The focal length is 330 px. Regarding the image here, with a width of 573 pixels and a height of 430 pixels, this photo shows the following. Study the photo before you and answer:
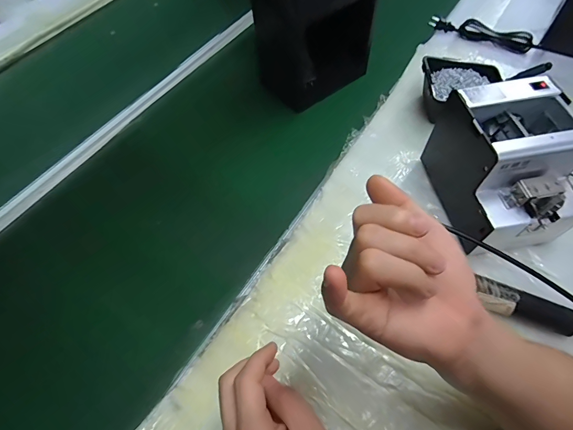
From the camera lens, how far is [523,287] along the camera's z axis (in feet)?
1.487

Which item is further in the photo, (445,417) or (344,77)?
(344,77)

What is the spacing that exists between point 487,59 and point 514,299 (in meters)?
0.550

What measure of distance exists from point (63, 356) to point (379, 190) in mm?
662

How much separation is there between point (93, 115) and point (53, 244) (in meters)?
0.309

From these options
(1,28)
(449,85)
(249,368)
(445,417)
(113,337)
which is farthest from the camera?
(1,28)

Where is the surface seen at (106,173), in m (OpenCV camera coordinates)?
(-0.408, -0.092, 0.746)

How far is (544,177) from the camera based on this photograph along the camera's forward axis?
0.418m

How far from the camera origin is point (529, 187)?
412 millimetres

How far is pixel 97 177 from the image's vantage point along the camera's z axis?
2.409 feet

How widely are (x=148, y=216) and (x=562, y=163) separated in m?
0.760

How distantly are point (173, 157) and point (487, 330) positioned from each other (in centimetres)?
74.1

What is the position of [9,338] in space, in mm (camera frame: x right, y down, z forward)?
(-468, 209, 543)

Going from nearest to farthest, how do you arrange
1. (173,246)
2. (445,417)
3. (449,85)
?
(445,417), (449,85), (173,246)

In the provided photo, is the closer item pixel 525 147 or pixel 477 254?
pixel 525 147

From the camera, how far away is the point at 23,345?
0.555 m

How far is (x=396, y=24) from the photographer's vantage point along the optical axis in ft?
5.409

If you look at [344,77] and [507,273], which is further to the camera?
[344,77]

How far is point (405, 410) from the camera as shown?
1.231ft

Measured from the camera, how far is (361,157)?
0.575 metres

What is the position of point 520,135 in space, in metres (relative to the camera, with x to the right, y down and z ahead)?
(0.287, -0.097, 0.426)

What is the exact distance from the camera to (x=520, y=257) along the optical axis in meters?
0.475

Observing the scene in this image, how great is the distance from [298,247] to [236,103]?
457mm
